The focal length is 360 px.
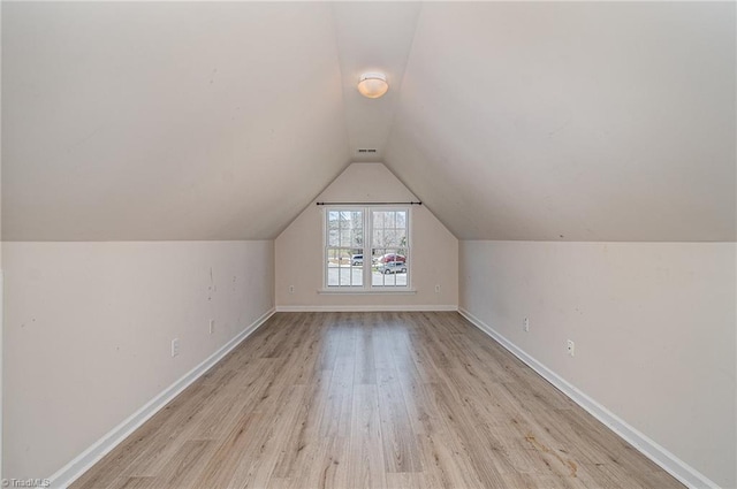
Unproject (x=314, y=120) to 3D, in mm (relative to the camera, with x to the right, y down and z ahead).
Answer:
(-443, -1030, 2941)

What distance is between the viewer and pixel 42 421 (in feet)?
5.32

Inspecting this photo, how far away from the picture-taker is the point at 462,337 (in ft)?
14.4

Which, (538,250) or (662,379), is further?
(538,250)

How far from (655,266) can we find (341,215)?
464cm

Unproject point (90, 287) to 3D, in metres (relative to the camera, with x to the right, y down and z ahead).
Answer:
(-1.50, 0.23, 1.92)

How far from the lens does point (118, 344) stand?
2107 mm

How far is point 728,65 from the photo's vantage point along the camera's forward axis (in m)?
1.06

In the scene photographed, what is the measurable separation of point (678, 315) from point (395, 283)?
4402mm

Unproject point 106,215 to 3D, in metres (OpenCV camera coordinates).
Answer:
(-1.35, -0.15, 1.83)

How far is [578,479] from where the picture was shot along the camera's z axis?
1.79 meters

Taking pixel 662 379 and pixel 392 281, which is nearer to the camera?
pixel 662 379

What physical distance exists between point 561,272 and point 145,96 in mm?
2986

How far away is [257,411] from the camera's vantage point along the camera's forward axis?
8.20ft

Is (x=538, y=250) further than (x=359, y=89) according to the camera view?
Yes

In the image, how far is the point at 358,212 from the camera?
607 cm

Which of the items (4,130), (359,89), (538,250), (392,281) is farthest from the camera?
(392,281)

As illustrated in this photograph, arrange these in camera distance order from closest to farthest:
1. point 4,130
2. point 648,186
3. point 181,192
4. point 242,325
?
point 4,130 → point 648,186 → point 181,192 → point 242,325

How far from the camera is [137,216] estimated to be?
2.06 m

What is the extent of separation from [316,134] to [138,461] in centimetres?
266

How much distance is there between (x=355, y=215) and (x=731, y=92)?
17.0 ft

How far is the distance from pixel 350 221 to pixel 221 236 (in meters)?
2.82

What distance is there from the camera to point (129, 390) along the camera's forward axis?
221 centimetres
